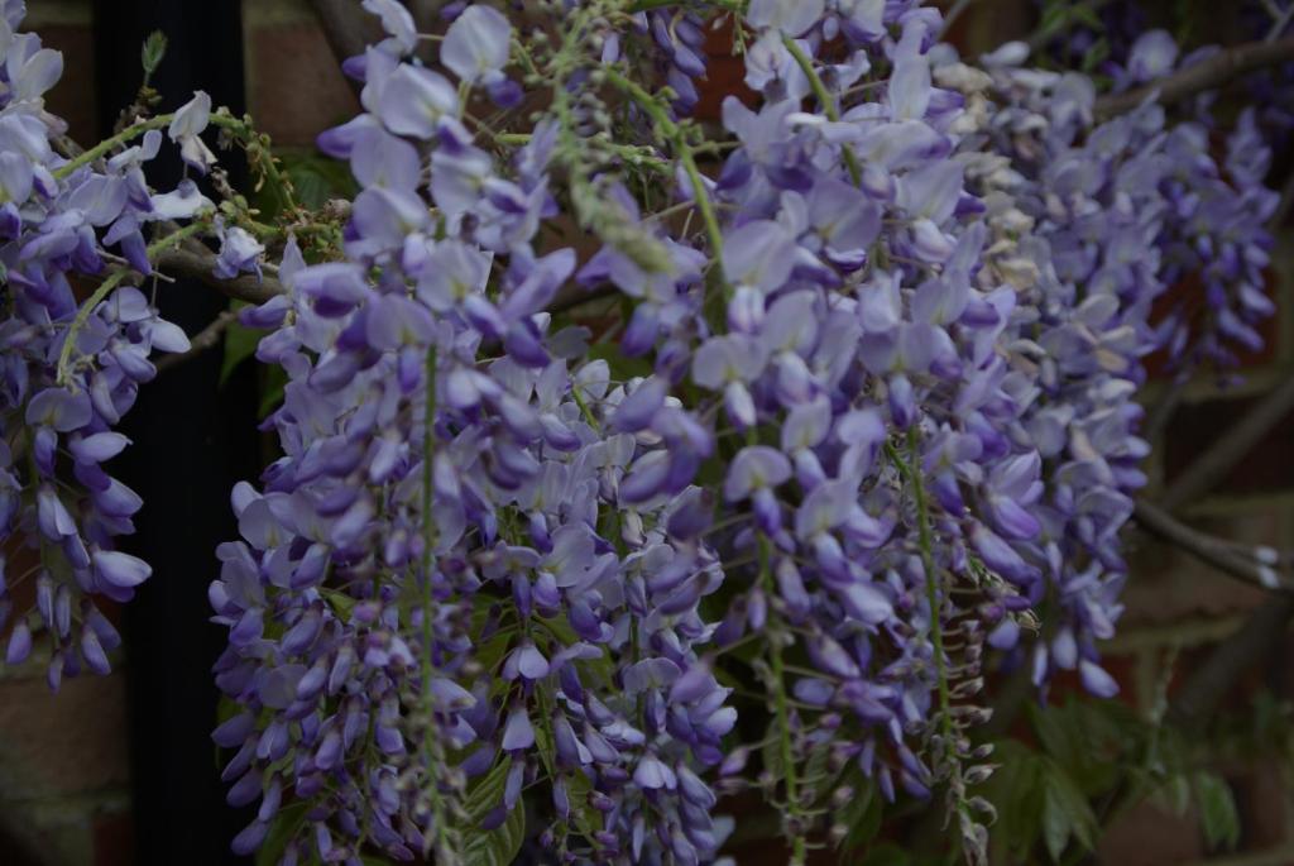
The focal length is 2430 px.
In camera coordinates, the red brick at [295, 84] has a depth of 1290 mm.
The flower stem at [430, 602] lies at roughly 852 mm from the camera.
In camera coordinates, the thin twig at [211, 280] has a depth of 1011 mm.
